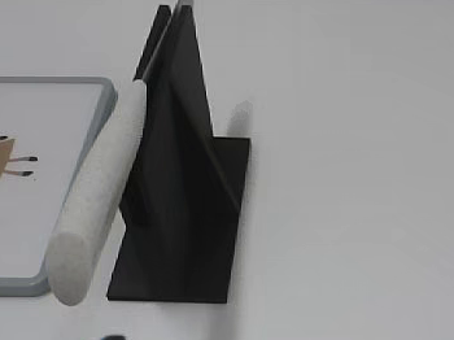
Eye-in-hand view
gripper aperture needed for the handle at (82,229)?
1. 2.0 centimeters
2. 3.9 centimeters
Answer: 1
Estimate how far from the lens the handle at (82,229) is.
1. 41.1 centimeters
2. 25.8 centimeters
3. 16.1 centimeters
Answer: 2
